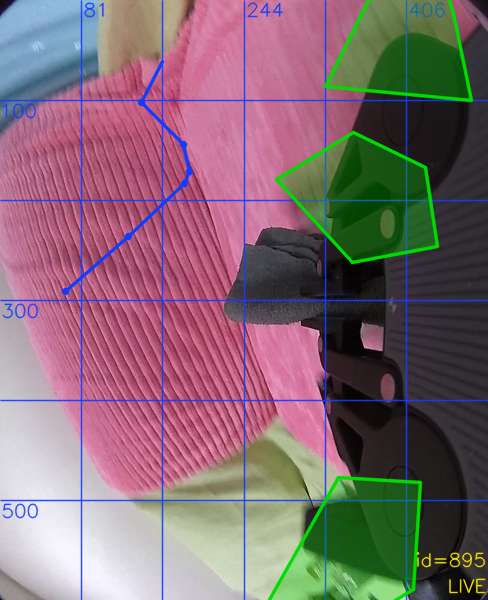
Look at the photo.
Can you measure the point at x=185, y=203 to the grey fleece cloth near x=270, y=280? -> 37.8 cm
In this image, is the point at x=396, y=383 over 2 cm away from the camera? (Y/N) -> Y
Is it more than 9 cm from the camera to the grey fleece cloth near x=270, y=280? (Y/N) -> Y
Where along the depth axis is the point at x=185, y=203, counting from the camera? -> 46.8 cm
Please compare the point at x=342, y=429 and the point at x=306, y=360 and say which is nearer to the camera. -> the point at x=342, y=429
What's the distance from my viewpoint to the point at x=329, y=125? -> 19.4 cm
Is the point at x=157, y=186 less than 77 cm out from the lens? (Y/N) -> Y
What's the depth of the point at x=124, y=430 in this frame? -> 46.6 cm
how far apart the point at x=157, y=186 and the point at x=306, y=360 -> 38.2 cm
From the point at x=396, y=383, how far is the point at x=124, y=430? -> 53.4 cm
